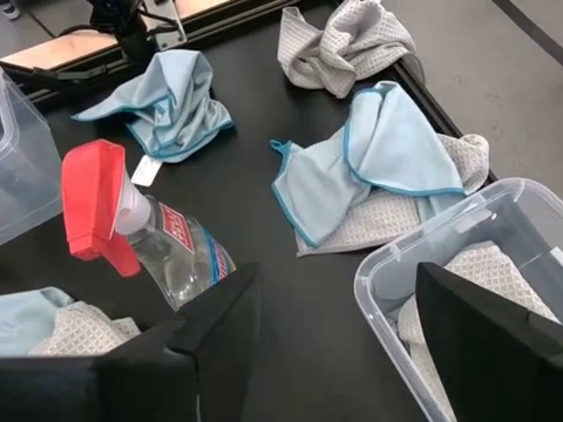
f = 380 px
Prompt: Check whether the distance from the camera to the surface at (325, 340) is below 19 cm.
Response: Nope

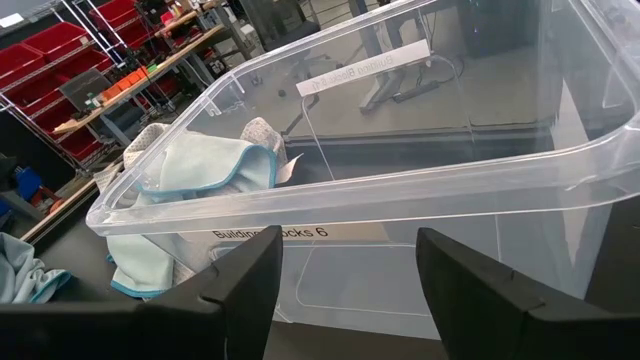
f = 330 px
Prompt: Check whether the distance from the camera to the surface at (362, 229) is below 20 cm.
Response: Yep

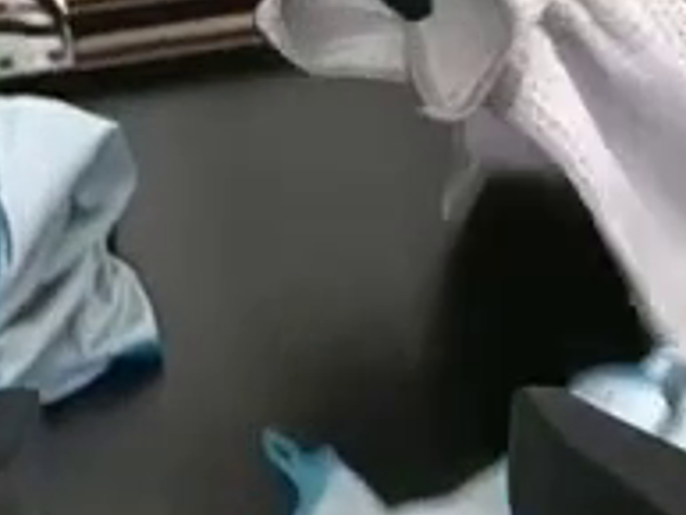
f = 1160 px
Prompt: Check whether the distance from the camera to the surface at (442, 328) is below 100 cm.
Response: Yep

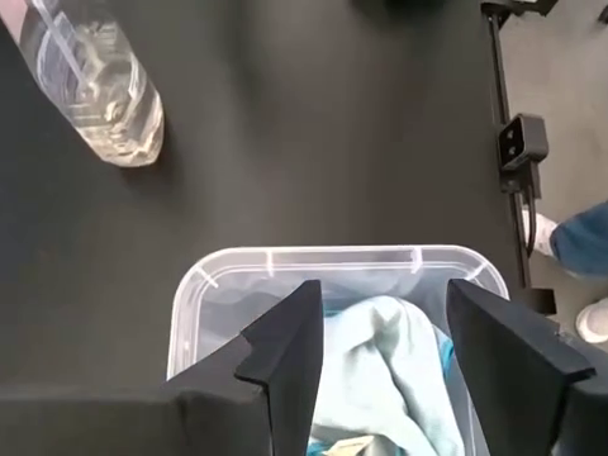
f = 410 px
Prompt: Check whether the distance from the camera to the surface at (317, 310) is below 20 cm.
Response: Yep

